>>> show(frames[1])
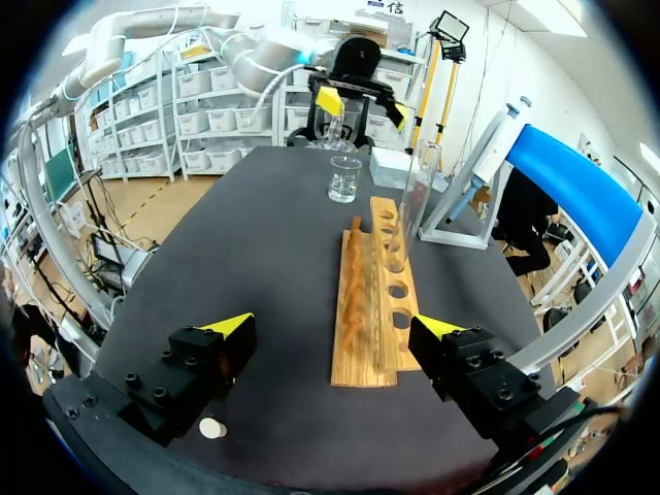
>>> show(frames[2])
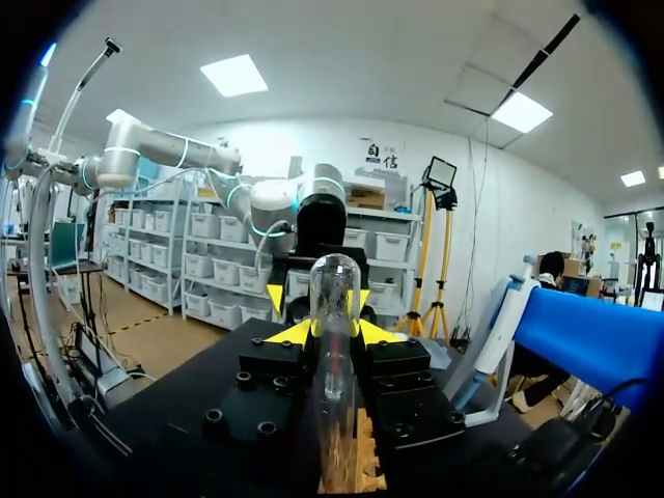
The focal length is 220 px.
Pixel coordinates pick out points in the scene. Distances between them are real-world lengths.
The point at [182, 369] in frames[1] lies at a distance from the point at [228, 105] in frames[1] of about 2.6 metres.
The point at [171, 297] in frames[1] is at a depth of 0.2 metres.
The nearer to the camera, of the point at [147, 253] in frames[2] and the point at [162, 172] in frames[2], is the point at [147, 253] in frames[2].
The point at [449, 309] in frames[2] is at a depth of 2.2 metres.
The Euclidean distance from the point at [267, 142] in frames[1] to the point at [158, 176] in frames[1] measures 1.7 metres.
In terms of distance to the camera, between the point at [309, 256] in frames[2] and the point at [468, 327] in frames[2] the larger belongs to the point at [468, 327] in frames[2].
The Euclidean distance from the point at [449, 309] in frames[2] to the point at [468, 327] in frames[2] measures 0.4 metres.
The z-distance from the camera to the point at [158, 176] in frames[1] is 2.1 metres.
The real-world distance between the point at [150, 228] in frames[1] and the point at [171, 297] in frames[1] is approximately 1.8 metres.
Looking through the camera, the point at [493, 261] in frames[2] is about 2.2 metres away.
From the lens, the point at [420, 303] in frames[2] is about 2.2 metres away.
